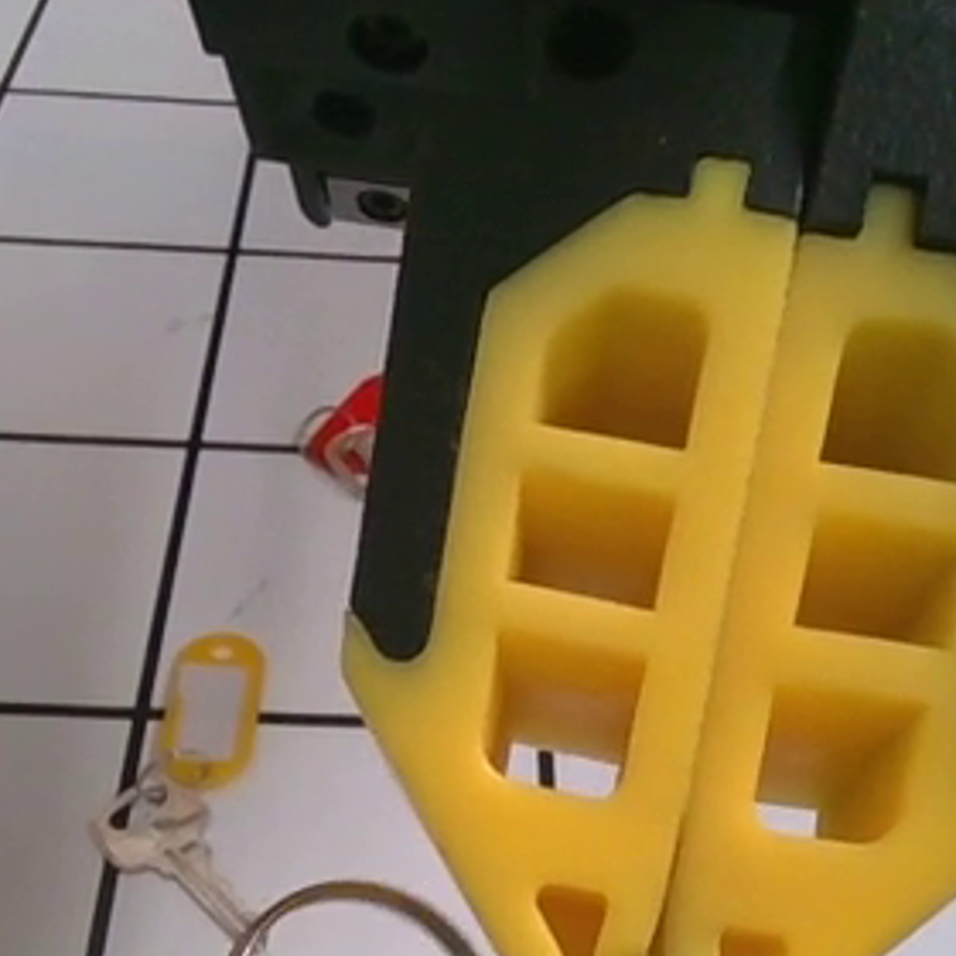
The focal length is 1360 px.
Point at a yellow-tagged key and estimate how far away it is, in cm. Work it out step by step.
Pixel: (209, 708)
Edge pixels: (166, 705), (258, 717)
Size in pixels = sqrt((258 - 166)^2 + (717 - 705)^2) = 93 px
Actual size: about 2.3 cm
Distance from the camera = focal length * actual size / size in pixels = 1360 * 2.3 / 93 = 33.6 cm
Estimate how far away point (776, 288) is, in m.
0.089
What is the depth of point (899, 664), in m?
0.090
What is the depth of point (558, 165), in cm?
9.0
